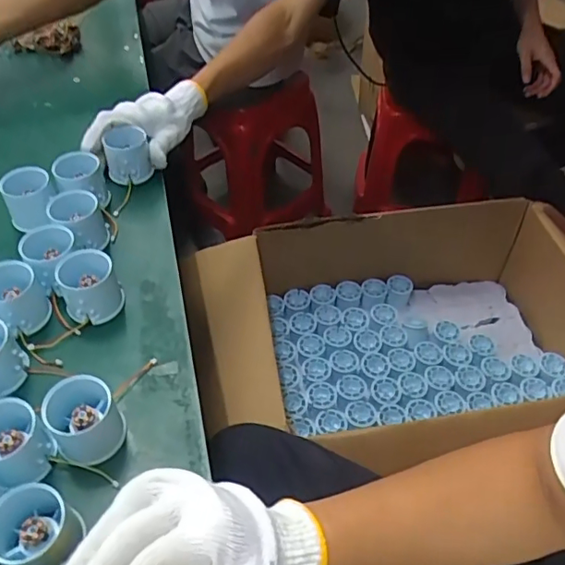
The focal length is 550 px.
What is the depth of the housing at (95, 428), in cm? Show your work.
Opposite edges: (62, 379), (106, 460)
Physical span ~ 7.4 cm
Apparent span = sqrt((106 - 62)**2 + (460 - 379)**2) = 92 px
Distance from the camera = focal length * physical span / apparent span = 550 * 7.4 / 92 = 44.2 cm
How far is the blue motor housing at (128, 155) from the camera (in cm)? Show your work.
Opposite edges: (121, 124), (134, 185)
Physical span ~ 7.5 cm
Apparent span = sqrt((134 - 121)**2 + (185 - 124)**2) = 62 px
Distance from the camera = focal length * physical span / apparent span = 550 * 7.5 / 62 = 66.5 cm
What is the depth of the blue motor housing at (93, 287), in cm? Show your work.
Opposite edges: (92, 249), (92, 325)
Physical span ~ 7.3 cm
Apparent span = 325 - 249 = 76 px
Distance from the camera = focal length * physical span / apparent span = 550 * 7.3 / 76 = 52.8 cm
